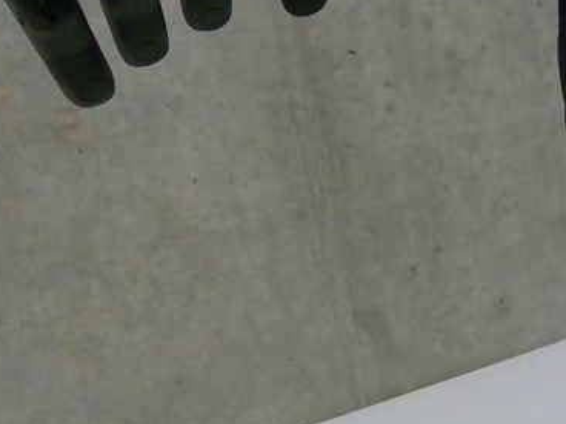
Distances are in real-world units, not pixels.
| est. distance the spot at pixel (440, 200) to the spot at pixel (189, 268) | 32 cm |
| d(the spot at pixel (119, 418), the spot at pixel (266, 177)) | 32 cm |
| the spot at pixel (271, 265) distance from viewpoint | 70 cm |
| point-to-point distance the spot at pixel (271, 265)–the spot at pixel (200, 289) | 9 cm |
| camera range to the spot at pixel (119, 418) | 68 cm |
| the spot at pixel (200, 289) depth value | 69 cm |
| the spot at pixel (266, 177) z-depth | 70 cm |
